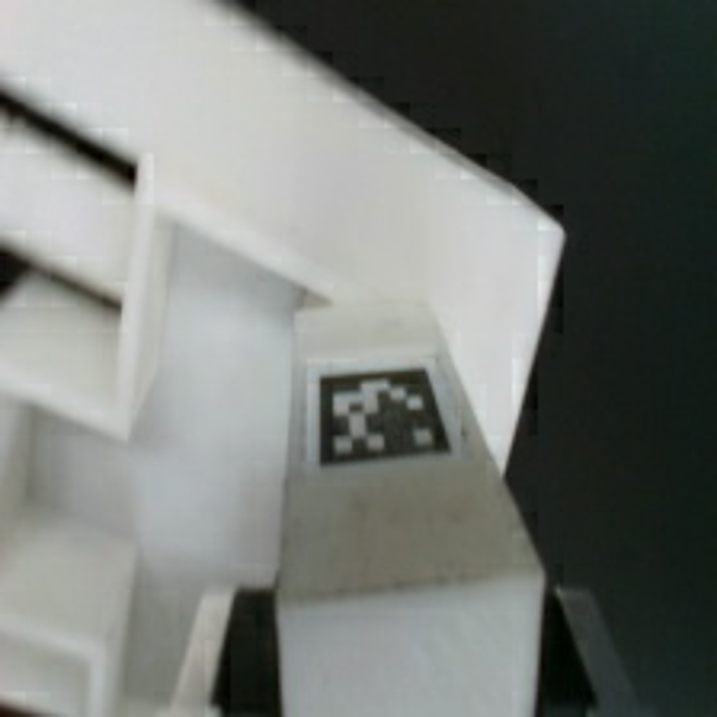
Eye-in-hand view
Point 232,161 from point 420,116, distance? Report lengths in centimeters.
Looks like 5.4 centimeters.
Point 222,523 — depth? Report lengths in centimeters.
Roughly 15.4 centimeters.
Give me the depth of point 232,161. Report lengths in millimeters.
It's about 107 millimeters away.
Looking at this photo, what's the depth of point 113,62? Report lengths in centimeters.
Around 10.2 centimeters.
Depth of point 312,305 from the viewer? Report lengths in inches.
Roughly 4.6 inches.
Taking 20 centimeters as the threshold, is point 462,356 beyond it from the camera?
No
